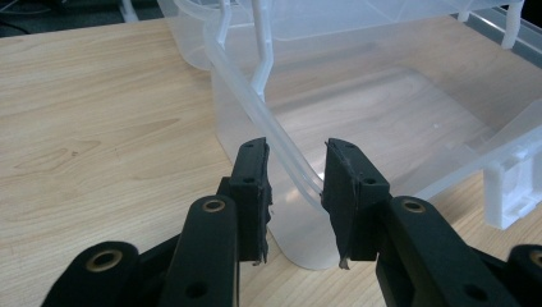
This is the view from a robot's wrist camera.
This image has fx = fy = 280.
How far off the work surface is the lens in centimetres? 20.3 cm
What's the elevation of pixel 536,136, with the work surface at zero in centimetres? 9.9 cm
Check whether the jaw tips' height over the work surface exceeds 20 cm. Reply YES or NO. NO
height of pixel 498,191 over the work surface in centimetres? 7.1 cm
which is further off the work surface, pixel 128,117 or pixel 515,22 Pixel 515,22
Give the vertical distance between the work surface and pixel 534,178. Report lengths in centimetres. 5.6 cm
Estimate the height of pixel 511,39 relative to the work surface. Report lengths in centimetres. 8.5 cm
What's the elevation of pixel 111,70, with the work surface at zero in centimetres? 0.0 cm
